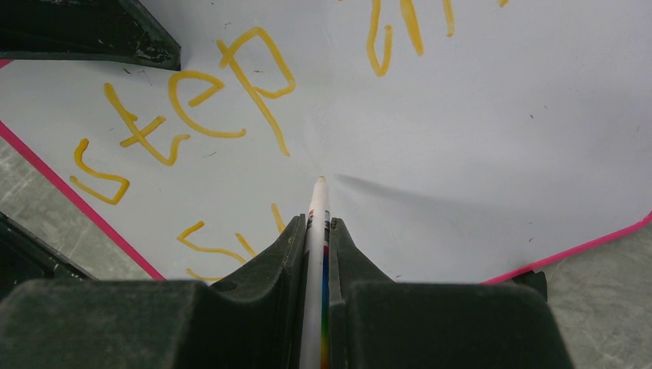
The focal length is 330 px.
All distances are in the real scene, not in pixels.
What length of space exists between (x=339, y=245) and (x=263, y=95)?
106mm

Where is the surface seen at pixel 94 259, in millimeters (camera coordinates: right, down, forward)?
(-265, 85, 368)

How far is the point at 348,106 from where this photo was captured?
18.3 cm

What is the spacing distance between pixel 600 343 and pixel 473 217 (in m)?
0.16

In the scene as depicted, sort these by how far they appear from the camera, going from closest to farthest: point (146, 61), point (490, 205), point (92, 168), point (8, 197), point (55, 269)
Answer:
point (146, 61), point (92, 168), point (490, 205), point (55, 269), point (8, 197)

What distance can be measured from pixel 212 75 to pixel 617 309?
33.8cm

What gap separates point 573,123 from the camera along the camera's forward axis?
0.20 m

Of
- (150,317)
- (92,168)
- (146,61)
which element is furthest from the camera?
(92,168)

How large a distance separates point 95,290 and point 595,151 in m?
0.26

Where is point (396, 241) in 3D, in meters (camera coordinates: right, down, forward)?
(0.045, 0.041, 0.234)

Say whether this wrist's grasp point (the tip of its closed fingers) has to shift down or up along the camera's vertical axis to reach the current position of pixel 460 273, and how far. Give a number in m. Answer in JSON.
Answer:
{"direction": "down", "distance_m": 0.051}

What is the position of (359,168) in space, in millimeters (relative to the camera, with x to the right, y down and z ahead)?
(17, -9, 202)

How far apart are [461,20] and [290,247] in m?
0.14

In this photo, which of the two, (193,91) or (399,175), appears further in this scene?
(399,175)

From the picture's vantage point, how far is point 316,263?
0.09m

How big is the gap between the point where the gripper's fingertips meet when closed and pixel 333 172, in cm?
5.9

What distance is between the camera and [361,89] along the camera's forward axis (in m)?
0.18

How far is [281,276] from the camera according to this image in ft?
0.26

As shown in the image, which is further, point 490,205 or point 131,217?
point 490,205

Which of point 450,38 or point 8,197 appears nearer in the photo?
point 450,38

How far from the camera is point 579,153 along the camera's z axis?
0.690ft

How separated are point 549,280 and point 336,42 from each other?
25.7 centimetres

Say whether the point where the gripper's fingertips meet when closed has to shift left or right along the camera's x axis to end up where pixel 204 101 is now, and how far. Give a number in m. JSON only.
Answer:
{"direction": "left", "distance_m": 0.061}

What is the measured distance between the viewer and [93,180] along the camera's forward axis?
0.19 m

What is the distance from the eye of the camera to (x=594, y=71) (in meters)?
0.18

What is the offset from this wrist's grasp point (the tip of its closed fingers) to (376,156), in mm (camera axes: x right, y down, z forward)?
(32, -35, 50)

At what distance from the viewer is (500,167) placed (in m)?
0.21
